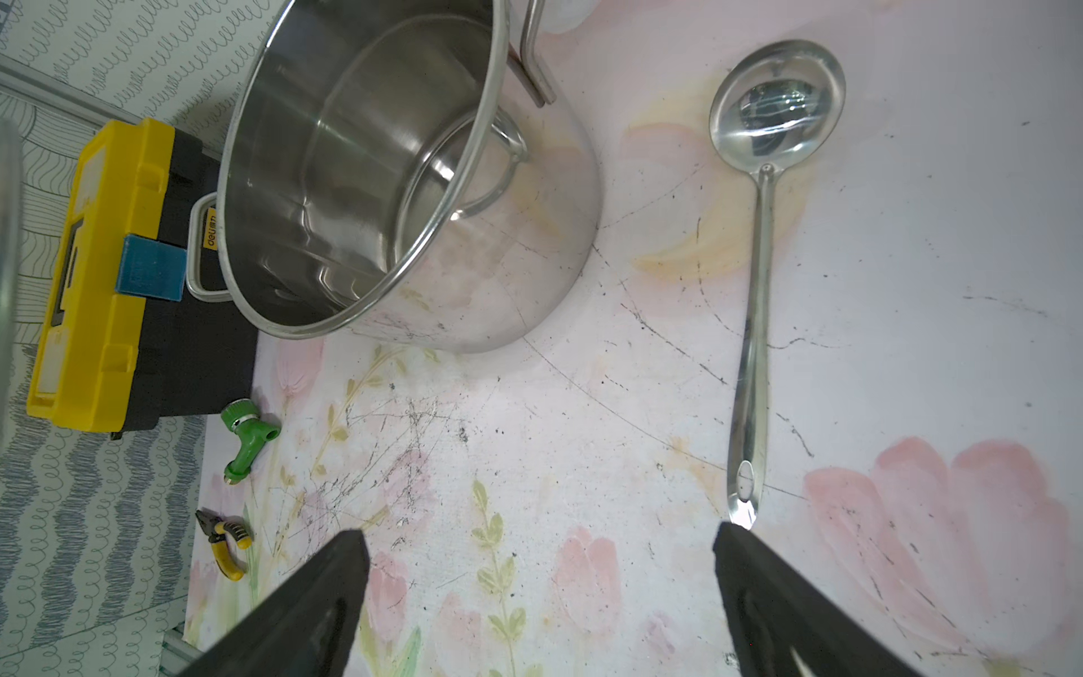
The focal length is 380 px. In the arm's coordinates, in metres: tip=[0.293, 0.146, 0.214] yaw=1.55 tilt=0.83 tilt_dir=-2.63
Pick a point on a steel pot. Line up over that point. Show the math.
Steel pot: pixel (408, 198)
Where the gripper would land: (675, 469)
Gap right in the image ≈ -0.270 m
Gap up in the image ≈ 0.260 m
Image right, in the arm's axes = (cos(yaw), sin(yaw)) = (cos(1.55), sin(1.55)) = (0.021, 1.000)
Image up, in the arm's axes = (-sin(yaw), cos(yaw)) = (-1.000, 0.021)
Move = gap right · image right + gap up · image up = -0.270 · (0.021, 1.000) + 0.260 · (-1.000, 0.021) = (-0.266, -0.265) m
New position = tip + move = (0.293, 0.146) + (-0.266, -0.265) = (0.027, -0.119) m
Distance to move = √((-0.266)² + (-0.265)²) = 0.375 m
Lined up before moving (within 0.02 m)? 0.375 ≥ 0.02, so no
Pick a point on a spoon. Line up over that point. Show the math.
Spoon: pixel (776, 106)
Where the gripper would land: (675, 469)
Gap right in the image ≈ 0.082 m
Gap up in the image ≈ 0.208 m
Image right, in the arm's axes = (cos(yaw), sin(yaw)) = (cos(1.55), sin(1.55)) = (0.021, 1.000)
Image up, in the arm's axes = (-sin(yaw), cos(yaw)) = (-1.000, 0.021)
Move = gap right · image right + gap up · image up = 0.082 · (0.021, 1.000) + 0.208 · (-1.000, 0.021) = (-0.206, 0.086) m
New position = tip + move = (0.293, 0.146) + (-0.206, 0.086) = (0.087, 0.232) m
Distance to move = √((-0.206)² + 0.086²) = 0.223 m
Lined up before moving (within 0.02 m)? 0.223 ≥ 0.02, so no
